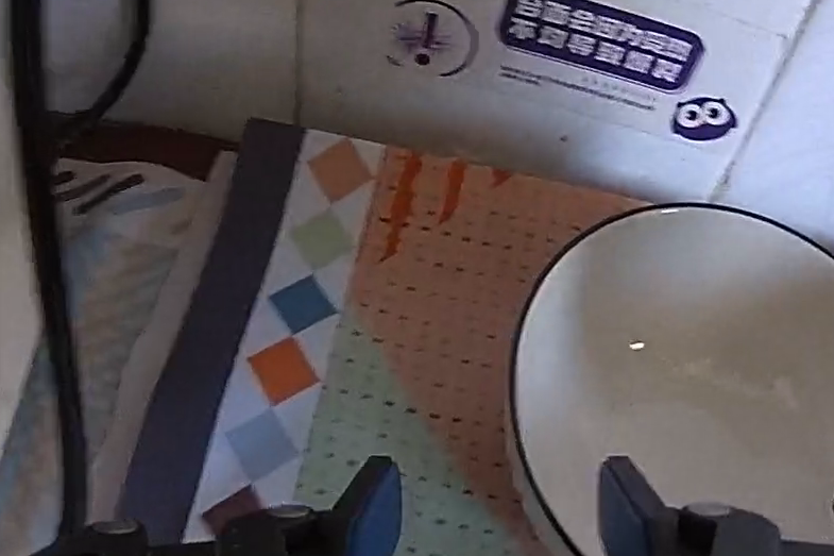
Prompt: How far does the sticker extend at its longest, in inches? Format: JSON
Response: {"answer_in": 2.5}

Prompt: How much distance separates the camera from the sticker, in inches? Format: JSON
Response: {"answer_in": 9.4}

